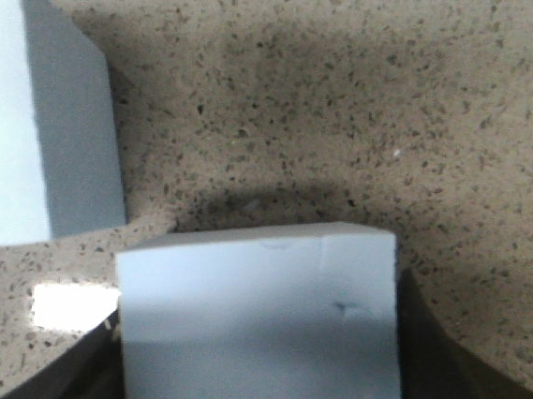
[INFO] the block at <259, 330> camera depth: 10.0 centimeters.
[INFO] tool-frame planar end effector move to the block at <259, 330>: Left 0.1 centimeters, up 1.2 centimeters.
